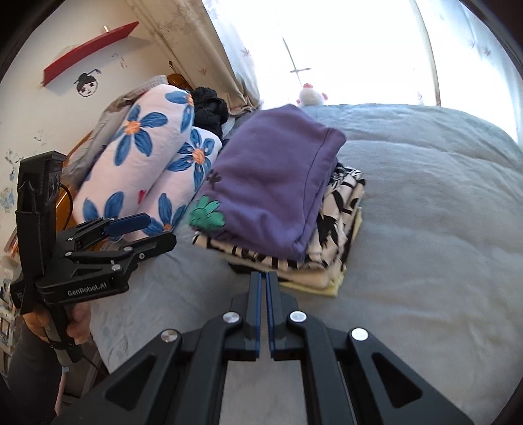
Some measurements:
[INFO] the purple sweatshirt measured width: 20 centimeters
